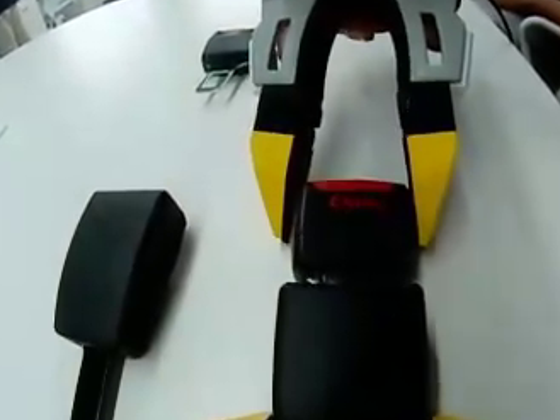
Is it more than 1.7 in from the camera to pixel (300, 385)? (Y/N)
Y
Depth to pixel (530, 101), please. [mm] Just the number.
211
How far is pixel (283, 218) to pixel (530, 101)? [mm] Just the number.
206
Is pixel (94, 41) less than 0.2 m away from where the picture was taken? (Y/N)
N
